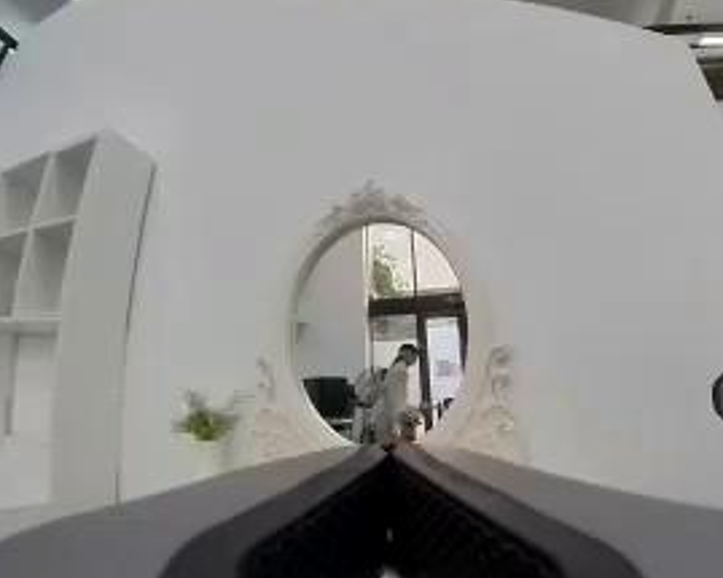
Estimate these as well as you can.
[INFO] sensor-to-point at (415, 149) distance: 42.9 in
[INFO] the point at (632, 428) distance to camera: 30.0 in
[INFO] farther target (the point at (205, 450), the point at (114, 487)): the point at (114, 487)
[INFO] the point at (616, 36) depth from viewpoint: 39.3 in
